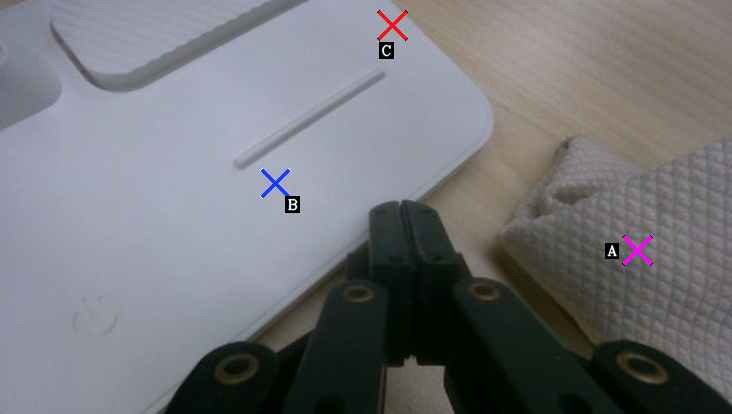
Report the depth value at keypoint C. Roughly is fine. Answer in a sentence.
The z-distance from the camera to keypoint C is 13 centimetres.
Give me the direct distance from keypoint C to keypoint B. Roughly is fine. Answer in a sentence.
A string stretched from keypoint C to keypoint B would measure 7 centimetres.
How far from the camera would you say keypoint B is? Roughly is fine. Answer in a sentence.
Keypoint B appears at a camera distance of 10 centimetres.
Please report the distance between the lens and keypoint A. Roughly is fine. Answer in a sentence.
In this image, the depth of keypoint A is roughly 9 centimetres.
